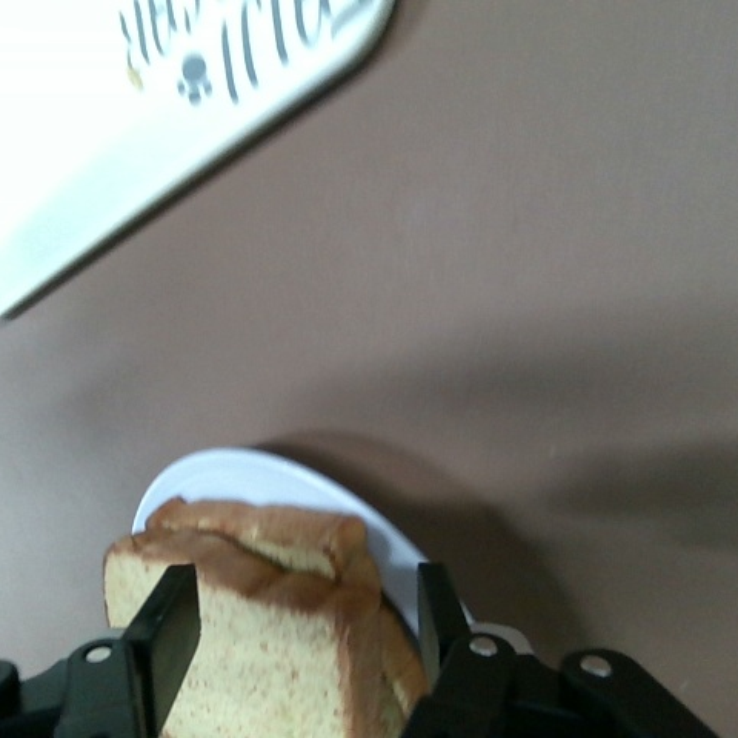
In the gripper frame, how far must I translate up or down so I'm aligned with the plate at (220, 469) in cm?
0.7 up
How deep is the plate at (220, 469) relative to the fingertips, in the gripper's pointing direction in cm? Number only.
9.3
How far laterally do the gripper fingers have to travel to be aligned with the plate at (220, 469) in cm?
4.2 to the left
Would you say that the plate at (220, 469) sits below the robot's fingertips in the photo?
no
